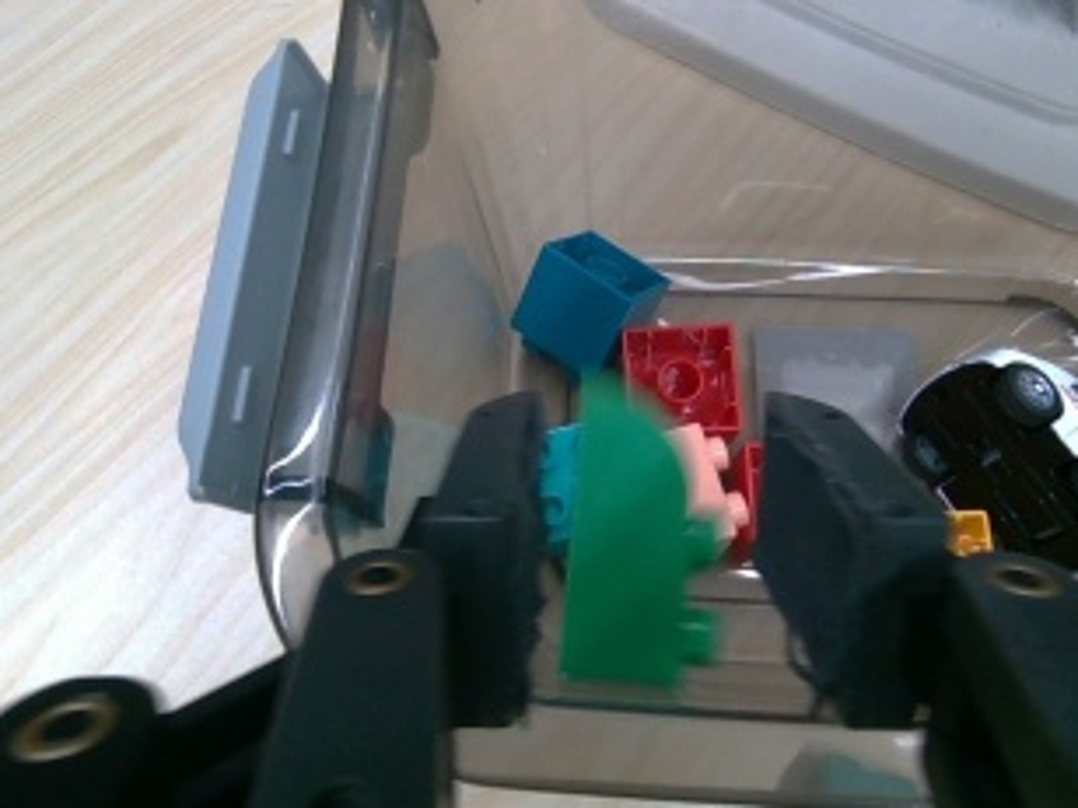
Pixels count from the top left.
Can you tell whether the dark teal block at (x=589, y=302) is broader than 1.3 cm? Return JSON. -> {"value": true}
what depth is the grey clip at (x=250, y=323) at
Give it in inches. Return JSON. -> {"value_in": 5.1}
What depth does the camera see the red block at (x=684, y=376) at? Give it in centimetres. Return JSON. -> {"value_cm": 21.3}
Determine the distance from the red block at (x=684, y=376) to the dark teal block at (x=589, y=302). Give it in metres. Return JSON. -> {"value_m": 0.034}
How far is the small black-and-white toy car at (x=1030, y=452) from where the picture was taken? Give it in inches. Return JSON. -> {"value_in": 7.7}
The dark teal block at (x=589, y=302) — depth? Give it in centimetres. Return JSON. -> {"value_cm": 21.5}
